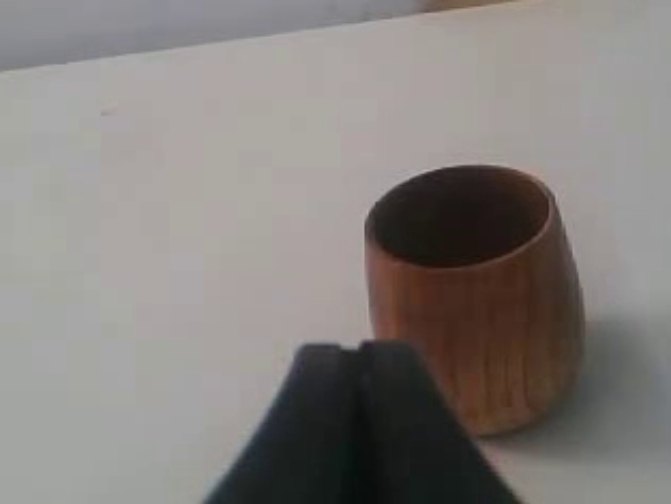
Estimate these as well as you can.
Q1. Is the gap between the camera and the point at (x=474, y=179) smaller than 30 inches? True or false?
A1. true

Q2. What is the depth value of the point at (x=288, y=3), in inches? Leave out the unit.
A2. 28.5

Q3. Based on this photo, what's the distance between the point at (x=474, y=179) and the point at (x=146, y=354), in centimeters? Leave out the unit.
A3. 16.1

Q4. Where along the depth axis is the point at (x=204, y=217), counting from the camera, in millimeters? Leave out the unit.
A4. 528

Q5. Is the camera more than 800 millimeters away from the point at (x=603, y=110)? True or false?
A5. false

